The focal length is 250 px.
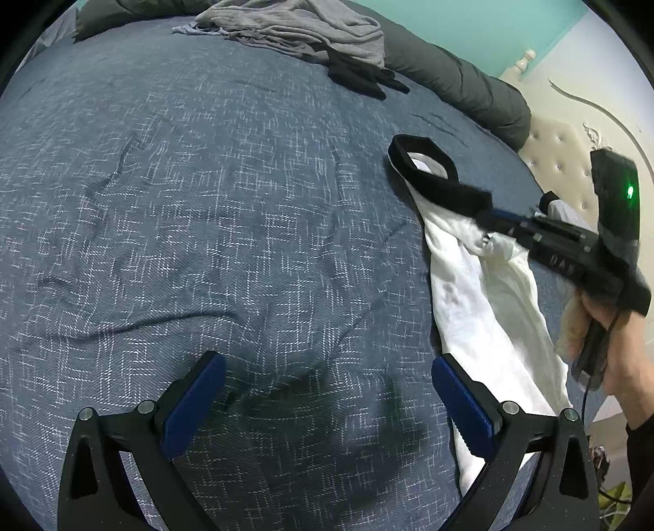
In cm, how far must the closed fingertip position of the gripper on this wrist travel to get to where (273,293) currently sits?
4.3

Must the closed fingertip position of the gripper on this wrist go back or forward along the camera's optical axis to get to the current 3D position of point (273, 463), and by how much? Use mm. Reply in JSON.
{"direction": "back", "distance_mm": 30}

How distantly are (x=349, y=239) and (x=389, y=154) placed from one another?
5.16 inches

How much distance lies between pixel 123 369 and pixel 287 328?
96 millimetres

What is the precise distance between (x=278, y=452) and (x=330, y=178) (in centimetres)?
19.3

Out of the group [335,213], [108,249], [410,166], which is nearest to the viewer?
[108,249]

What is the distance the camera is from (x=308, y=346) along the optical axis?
0.140 meters

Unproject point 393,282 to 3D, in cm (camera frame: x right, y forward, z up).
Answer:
(5.1, 18.5, -0.1)

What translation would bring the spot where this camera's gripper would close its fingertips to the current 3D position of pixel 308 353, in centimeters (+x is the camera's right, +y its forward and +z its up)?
(-0.9, 0.8, -0.6)

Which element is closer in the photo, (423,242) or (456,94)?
(423,242)

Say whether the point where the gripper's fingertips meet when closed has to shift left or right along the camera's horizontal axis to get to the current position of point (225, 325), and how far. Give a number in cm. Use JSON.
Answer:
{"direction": "left", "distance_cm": 5.2}

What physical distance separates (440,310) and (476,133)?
2.379 ft

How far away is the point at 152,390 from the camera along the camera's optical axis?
9.4cm

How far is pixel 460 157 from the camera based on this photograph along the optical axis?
39.3 cm

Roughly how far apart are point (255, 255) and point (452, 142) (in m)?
0.488

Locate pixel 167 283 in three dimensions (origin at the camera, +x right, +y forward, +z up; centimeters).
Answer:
(-8.5, 11.8, -0.1)

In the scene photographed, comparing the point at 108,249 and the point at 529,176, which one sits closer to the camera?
the point at 108,249

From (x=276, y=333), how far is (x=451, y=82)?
88.5 centimetres

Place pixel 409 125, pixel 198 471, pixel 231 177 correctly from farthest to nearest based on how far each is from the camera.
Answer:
pixel 409 125
pixel 231 177
pixel 198 471

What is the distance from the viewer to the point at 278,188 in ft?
0.548

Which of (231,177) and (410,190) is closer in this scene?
(231,177)

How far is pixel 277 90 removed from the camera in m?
0.224

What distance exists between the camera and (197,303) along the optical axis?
122mm

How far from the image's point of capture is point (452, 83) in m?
0.543

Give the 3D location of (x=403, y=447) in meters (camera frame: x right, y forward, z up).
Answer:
(0.049, 0.129, -0.105)

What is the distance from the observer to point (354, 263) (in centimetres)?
16.8

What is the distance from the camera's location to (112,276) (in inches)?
4.03
